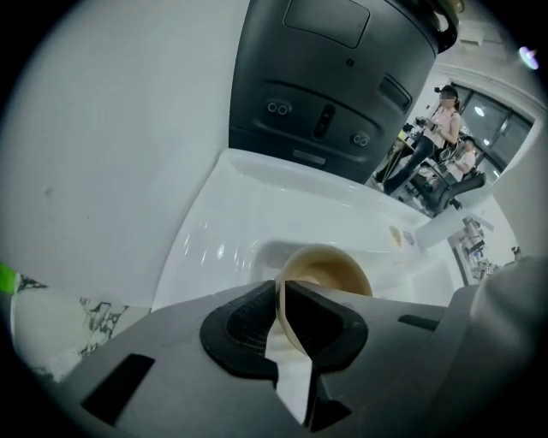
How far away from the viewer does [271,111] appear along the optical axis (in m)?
0.265

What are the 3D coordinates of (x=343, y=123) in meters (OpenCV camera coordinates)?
(0.170, -0.246, 0.268)

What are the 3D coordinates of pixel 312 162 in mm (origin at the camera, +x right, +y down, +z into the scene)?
(104, -171, 365)

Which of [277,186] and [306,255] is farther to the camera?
[277,186]

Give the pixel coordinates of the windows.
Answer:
[501,121]

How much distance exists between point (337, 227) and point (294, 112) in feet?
0.952

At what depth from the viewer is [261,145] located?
13.15 inches

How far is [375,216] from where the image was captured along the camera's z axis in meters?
0.194

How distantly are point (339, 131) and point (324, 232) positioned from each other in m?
0.299

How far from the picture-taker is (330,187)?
0.602 feet

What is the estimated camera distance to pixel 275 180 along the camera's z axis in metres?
0.163

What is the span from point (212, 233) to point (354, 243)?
0.176m

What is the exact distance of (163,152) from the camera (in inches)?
2.53

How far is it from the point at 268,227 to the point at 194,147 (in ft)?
0.354

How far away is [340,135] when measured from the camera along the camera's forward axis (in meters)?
0.294

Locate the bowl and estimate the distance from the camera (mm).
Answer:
(330, 268), 140 mm

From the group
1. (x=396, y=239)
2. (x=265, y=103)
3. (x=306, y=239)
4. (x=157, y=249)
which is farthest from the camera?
(x=265, y=103)

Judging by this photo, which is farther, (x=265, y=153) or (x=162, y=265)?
(x=265, y=153)

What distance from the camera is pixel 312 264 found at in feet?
0.463
